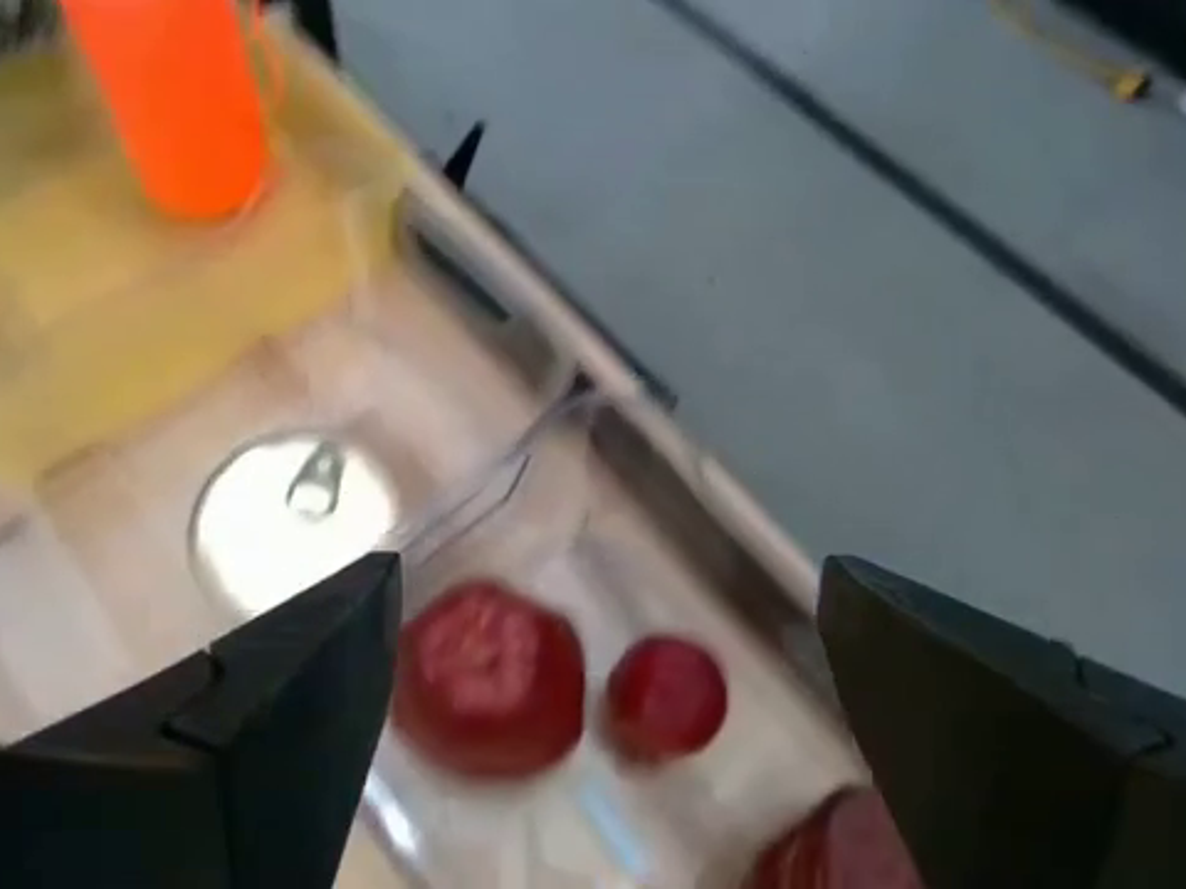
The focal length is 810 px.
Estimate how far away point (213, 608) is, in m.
0.355
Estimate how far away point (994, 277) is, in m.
1.668
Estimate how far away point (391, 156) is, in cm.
39.6
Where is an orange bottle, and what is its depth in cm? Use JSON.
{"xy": [166, 53], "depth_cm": 36.4}
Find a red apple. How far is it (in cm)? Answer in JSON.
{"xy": [490, 680], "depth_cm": 26.1}
